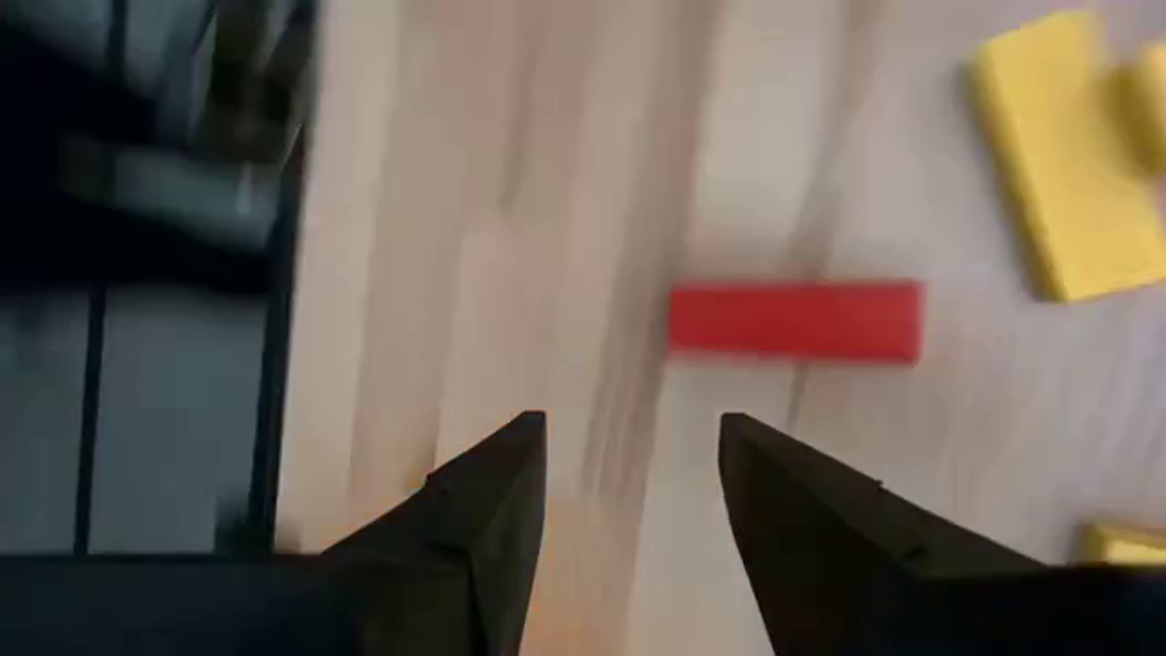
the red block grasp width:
2.4 centimetres
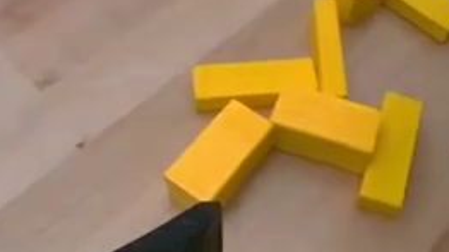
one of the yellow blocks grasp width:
3.9 centimetres
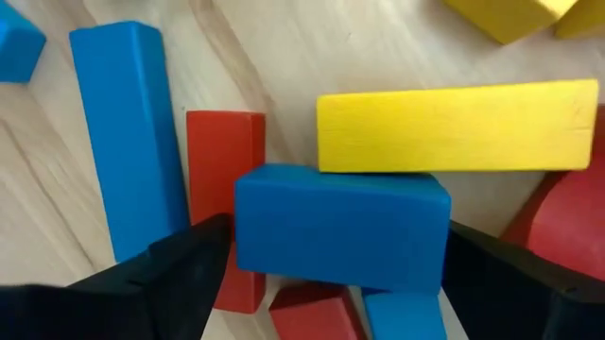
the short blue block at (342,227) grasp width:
3.0 centimetres
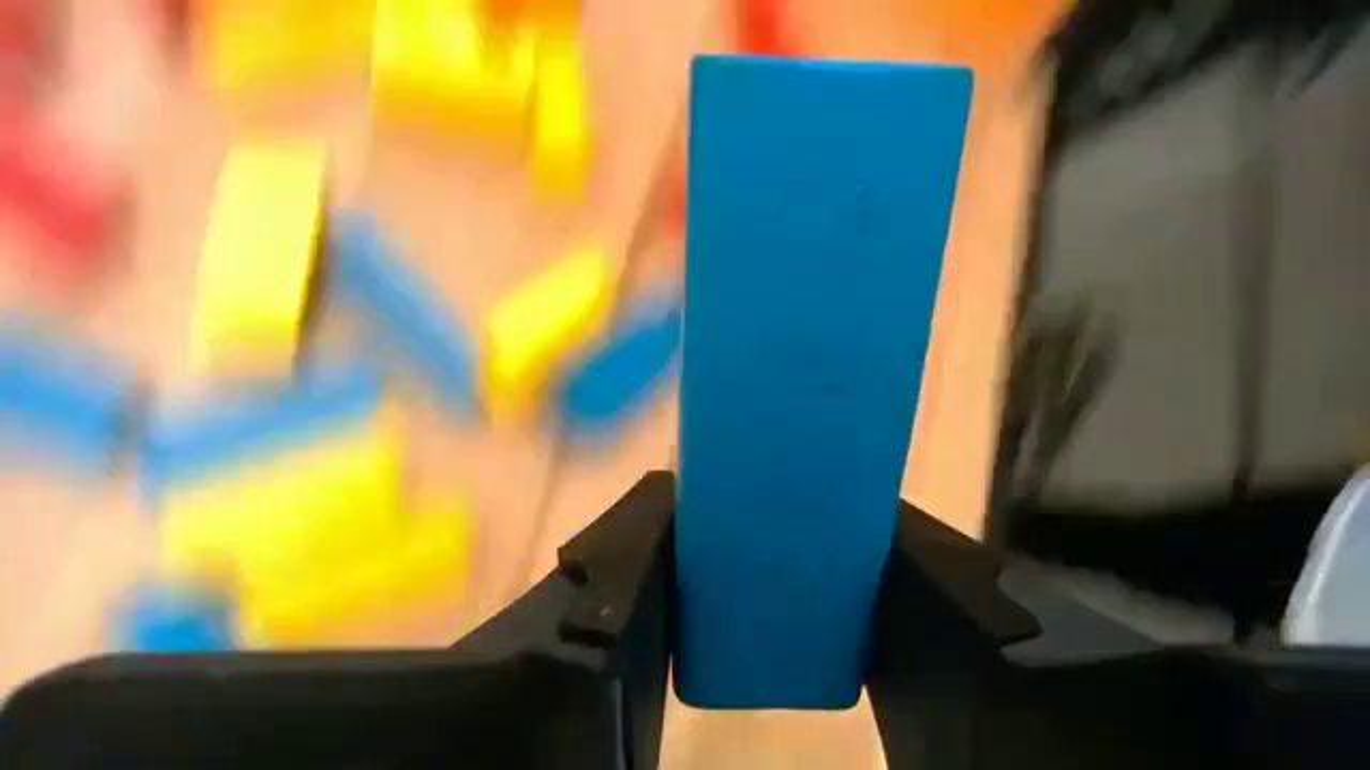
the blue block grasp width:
2.6 centimetres
